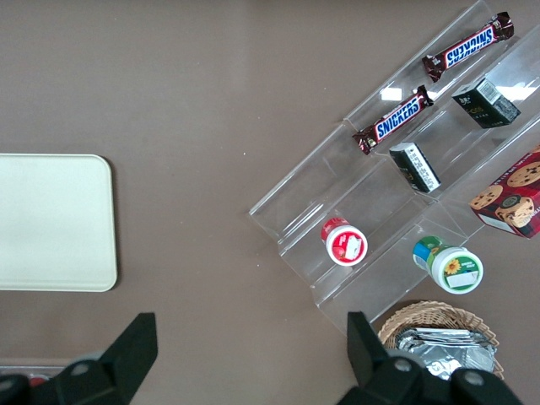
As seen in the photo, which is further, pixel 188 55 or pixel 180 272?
pixel 180 272

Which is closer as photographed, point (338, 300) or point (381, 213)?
point (338, 300)

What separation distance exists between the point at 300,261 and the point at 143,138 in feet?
1.164

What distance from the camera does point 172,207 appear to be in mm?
609

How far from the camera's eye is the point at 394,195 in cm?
59.7

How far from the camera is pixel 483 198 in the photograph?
43.3 cm

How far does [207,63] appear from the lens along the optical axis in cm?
57.2

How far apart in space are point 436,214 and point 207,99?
16.51 inches

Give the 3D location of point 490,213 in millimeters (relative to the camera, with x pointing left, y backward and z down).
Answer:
(-261, -408, 17)

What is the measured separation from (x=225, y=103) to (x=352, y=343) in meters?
0.515

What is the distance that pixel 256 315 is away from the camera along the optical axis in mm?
636

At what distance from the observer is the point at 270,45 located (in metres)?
0.565

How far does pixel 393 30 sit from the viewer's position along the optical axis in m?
0.558

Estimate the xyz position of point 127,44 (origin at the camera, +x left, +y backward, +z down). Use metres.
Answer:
(0.250, -0.571, -0.264)

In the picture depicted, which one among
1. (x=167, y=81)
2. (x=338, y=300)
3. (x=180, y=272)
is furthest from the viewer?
(x=180, y=272)

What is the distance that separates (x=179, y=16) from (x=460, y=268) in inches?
22.11

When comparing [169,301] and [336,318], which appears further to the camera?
[169,301]

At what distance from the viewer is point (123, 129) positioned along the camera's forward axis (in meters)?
0.592

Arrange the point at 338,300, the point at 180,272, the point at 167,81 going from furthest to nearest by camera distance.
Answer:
the point at 180,272, the point at 167,81, the point at 338,300

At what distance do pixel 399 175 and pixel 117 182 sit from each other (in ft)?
1.648

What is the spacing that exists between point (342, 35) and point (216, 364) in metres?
0.642

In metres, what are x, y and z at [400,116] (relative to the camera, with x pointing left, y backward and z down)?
(-0.185, -0.495, -0.123)

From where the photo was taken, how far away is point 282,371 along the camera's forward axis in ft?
2.143
